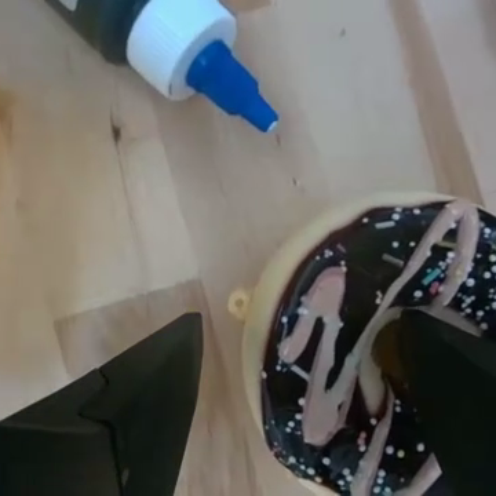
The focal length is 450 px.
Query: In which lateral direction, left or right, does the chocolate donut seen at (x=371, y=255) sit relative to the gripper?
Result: Right.
